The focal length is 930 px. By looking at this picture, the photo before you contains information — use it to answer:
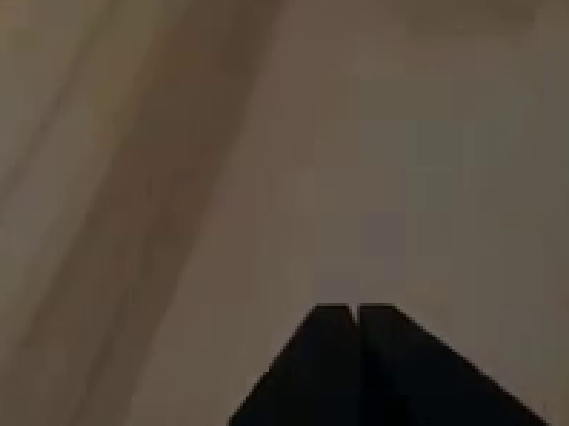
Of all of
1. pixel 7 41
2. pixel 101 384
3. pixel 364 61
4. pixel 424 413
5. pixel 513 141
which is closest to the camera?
pixel 424 413

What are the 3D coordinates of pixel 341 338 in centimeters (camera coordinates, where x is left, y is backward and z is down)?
(-0.6, -9.4, 1.3)

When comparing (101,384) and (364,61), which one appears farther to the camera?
(364,61)

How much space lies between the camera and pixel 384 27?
24.1 centimetres

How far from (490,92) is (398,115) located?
2.3 cm

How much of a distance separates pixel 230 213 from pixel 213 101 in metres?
0.04

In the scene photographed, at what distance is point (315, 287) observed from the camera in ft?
0.64

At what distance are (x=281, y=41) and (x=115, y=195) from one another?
0.06 meters

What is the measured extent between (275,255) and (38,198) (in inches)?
2.37

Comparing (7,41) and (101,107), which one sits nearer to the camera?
(101,107)

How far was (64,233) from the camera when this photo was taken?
210 millimetres

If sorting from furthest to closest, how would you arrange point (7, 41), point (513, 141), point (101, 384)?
point (7, 41) > point (513, 141) > point (101, 384)

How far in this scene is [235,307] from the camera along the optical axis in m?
0.19

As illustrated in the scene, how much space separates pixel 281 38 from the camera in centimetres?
24.4

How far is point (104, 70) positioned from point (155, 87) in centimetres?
1.7

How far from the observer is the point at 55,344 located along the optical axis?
19.2 cm

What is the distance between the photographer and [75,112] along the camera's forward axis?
0.23 metres

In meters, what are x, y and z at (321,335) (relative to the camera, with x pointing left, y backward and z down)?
(-0.004, -0.094, 0.012)

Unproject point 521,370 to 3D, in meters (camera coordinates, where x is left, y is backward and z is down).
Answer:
(-0.045, -0.177, 0.030)

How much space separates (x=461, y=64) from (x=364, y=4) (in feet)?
0.12

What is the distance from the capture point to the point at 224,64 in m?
0.24

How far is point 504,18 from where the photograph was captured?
0.24 metres

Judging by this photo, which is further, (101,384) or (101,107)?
(101,107)
